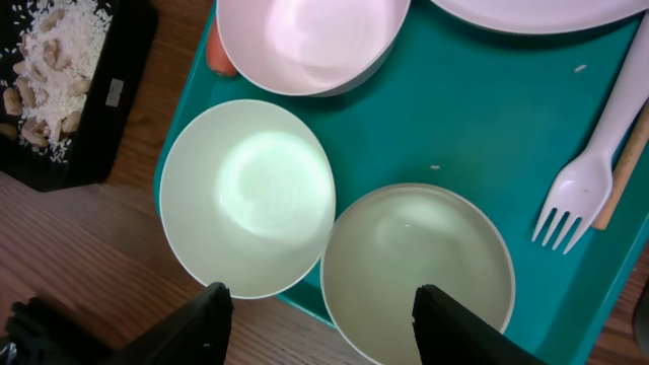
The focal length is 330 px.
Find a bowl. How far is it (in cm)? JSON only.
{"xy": [248, 196], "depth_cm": 24.5}
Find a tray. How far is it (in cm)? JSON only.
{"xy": [477, 104], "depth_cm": 20.4}
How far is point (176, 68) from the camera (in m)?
0.275
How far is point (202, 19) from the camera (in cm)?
26.8
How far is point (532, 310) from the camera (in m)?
0.193
